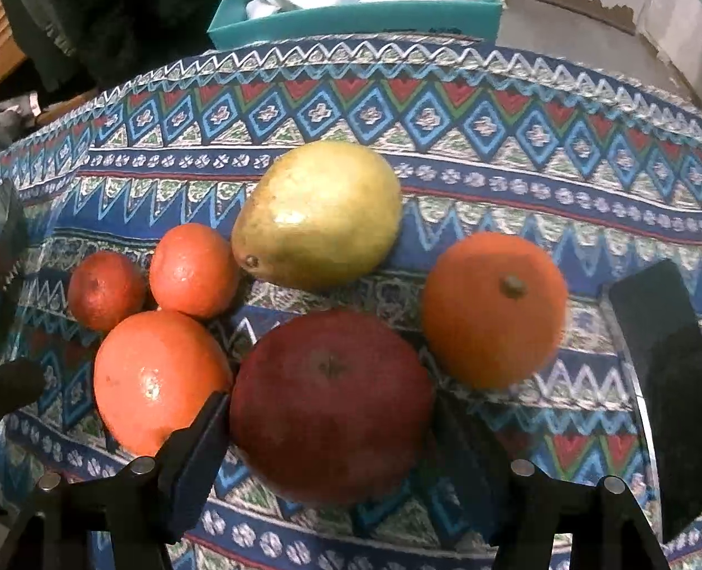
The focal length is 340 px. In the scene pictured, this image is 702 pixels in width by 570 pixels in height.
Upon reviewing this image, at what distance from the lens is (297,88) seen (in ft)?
0.70

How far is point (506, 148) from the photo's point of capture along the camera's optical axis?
0.614ft

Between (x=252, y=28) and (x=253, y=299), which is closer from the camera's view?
(x=253, y=299)

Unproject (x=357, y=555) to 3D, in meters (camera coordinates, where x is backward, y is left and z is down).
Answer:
(-0.115, -0.005, 0.116)

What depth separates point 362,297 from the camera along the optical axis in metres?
0.17

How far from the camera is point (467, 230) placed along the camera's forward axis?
177 millimetres

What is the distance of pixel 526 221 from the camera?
0.17 meters

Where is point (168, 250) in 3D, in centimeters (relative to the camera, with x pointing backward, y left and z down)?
(-14.1, 8.3, -1.7)

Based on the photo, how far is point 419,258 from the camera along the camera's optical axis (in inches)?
6.90

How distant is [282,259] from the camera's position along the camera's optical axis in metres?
0.13

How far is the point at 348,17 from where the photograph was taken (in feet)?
0.99

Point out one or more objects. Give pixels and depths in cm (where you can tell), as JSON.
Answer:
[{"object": "yellow-green mango", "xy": [320, 218], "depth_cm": 12.3}, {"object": "red apple", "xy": [330, 407], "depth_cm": 8.7}, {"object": "stemmed orange", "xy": [491, 307], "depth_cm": 11.1}, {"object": "patterned tablecloth", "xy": [458, 117], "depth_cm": 19.4}, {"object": "dark glass plate", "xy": [670, 386]}]

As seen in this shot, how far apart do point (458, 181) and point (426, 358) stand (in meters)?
0.10

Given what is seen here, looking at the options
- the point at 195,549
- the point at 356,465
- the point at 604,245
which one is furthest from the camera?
the point at 604,245

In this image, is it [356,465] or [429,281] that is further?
[429,281]

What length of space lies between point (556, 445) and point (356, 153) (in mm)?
161

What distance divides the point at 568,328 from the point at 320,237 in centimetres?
13.3

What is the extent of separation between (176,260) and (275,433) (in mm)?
93
